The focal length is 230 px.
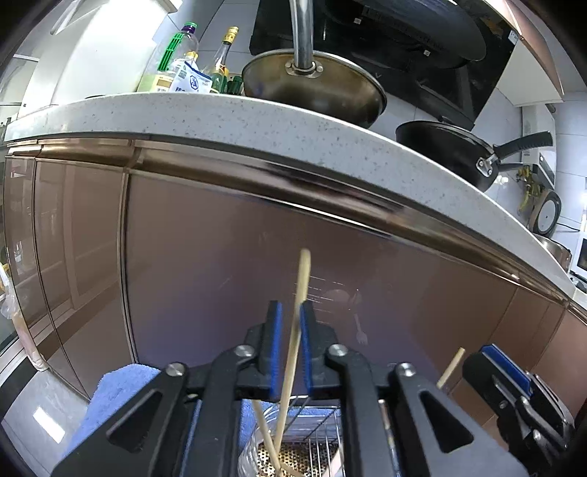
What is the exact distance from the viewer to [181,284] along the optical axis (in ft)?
0.677

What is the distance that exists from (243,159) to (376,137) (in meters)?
0.112

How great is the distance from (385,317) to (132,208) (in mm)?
286

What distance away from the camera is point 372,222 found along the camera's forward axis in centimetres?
18.8

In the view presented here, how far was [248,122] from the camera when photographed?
15.7 cm

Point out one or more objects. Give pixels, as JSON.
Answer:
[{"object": "wooden chopstick", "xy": [298, 305]}, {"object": "perforated metal utensil holder", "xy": [294, 459]}]

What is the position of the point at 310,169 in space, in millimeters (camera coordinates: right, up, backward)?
(16, 62, -174)

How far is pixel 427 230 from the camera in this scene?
7.47 inches

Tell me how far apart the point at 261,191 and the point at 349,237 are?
0.085 meters

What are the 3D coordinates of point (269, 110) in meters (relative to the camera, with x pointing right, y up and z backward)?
(-0.016, 0.107, -0.154)

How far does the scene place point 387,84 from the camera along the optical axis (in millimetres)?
569

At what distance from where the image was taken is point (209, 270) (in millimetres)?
202

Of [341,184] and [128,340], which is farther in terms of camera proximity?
[128,340]

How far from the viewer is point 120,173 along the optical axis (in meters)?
0.171

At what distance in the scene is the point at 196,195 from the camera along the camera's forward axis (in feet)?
0.593

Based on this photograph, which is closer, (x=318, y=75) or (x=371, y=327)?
(x=371, y=327)

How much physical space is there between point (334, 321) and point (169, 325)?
0.612 feet

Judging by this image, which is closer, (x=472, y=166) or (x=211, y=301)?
(x=211, y=301)
